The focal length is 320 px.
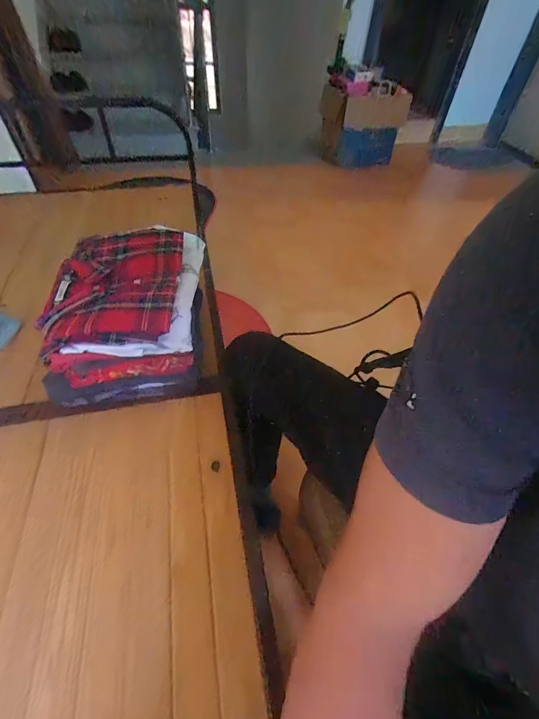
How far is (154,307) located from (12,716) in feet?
1.654

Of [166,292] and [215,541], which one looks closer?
[215,541]

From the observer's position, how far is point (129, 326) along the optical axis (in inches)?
20.33

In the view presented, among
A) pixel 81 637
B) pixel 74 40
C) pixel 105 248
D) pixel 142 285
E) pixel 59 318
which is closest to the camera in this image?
pixel 81 637

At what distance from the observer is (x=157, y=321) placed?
0.527 m

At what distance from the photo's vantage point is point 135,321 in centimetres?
52.1

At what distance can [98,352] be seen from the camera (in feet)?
1.676

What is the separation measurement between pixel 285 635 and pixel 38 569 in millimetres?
318

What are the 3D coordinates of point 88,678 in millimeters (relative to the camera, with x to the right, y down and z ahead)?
(-201, 354, 360)

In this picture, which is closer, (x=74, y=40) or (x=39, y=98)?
(x=74, y=40)

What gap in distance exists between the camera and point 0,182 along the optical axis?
4.225ft

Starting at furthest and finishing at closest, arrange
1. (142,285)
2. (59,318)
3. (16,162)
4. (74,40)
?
(16,162)
(74,40)
(142,285)
(59,318)

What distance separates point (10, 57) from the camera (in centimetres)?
103.9

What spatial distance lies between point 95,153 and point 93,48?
0.380 m

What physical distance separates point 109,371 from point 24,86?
1.256 metres

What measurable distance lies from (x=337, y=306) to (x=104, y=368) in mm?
887

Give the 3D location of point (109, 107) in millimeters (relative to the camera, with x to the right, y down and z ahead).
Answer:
(-509, -800, 1029)

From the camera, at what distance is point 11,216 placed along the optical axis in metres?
1.194

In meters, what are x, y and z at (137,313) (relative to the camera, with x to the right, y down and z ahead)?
(-0.218, -0.075, 0.534)

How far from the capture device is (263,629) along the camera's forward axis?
1.259ft

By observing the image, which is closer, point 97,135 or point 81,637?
point 81,637

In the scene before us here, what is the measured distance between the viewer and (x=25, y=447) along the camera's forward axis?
52.0 cm

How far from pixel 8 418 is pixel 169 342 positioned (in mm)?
311
